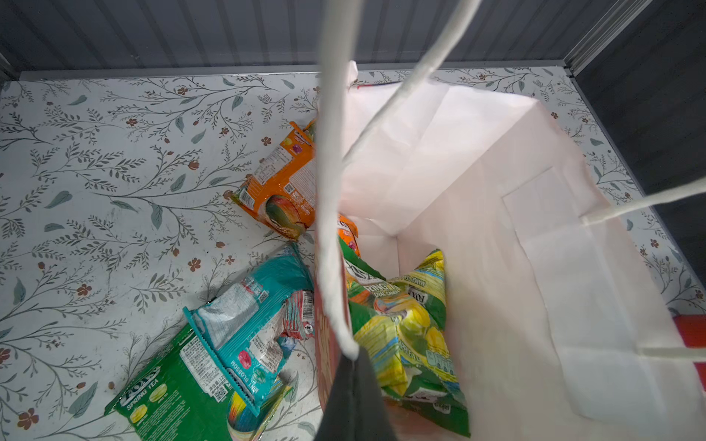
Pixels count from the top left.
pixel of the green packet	170,395
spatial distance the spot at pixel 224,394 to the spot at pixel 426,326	23.2 centimeters
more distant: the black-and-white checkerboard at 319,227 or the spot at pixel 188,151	black-and-white checkerboard not found
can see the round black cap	0
